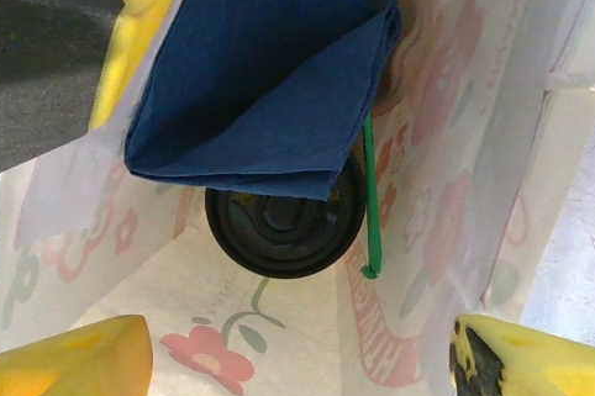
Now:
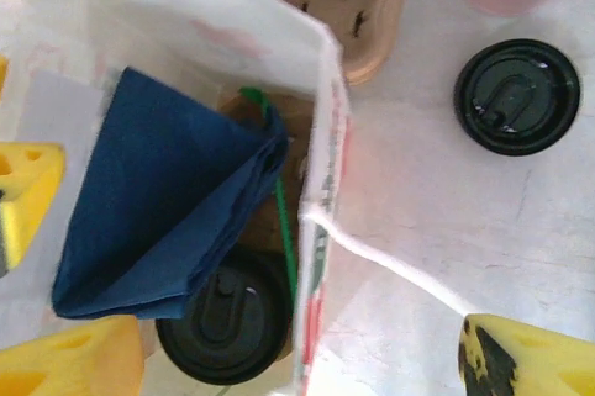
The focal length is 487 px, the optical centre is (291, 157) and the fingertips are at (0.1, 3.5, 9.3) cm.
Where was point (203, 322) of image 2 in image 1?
[264, 207]
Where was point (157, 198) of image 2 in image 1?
[250, 47]
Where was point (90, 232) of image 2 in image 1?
[178, 73]
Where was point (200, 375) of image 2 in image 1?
[251, 264]
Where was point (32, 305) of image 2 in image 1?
[103, 153]
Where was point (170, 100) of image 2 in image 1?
out of view
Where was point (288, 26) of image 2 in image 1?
out of view
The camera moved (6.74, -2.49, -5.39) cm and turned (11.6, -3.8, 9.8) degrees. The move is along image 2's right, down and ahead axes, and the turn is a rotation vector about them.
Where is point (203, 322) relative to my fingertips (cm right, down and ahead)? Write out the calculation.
In image 1: (264, 207)
Lens distortion: small
Without the rotation = (264, 207) rotated by (-11.6, 3.8, -9.8) degrees = (314, 311)
Disparity in x = 314 - 203 = 111 px
Pixels from centre = 314 - 291 = 23 px
Depth = (focal length * move right - pixels from centre * move ahead) / disparity = (487 * 6.74 - 23 * (-5.39)) / 111 = (3282.38 - (-123.97)) / 111 = 3406.35 / 111 = 30.7 cm
Right of the camera: about -5.6 cm
Down from the camera: about 10.5 cm
Offset = (right, down, depth) - fingertips = (-5.6, 10.5, 30.7) - (0.1, 3.5, 9.3) = (-5.7, 7.0, 21.4) cm
Between the fingers? no
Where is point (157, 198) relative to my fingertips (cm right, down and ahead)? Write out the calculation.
In image 1: (250, 47)
Lens distortion: small
Without the rotation = (250, 47) rotated by (-11.6, 3.8, -9.8) degrees = (274, 153)
Disparity in x = 274 - 157 = 117 px
Pixels from centre = 274 - 291 = -17 px
Depth = (focal length * move right - pixels from centre * move ahead) / disparity = (487 * 6.74 - (-17) * (-5.39)) / 117 = (3282.38 - 91.63) / 117 = 3190.75 / 117 = 27.3 cm
Right of the camera = (x - centre x) * depth / focal length = (157 - 291) * 27.3 / 487 = -7.5 cm
Down from the camera = (y - centre y) * depth / focal length = (198 - 157) * 27.3 / 487 = 2.3 cm
Offset = (right, down, depth) - fingertips = (-7.5, 2.3, 27.3) - (0.1, 3.5, 9.3) = (-7.6, -1.2, 18.0) cm
Between the fingers? no
